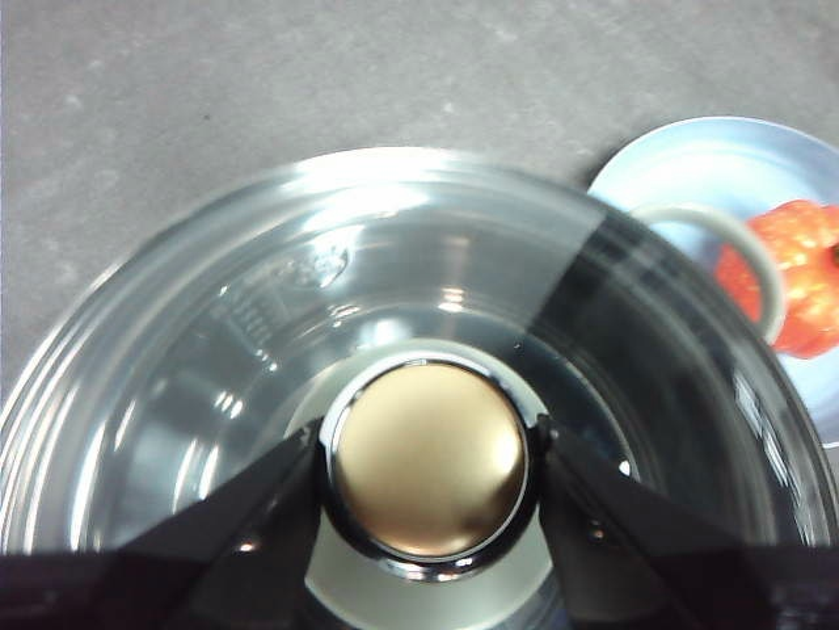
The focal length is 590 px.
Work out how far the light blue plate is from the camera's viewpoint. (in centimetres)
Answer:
38.6 cm, roughly.
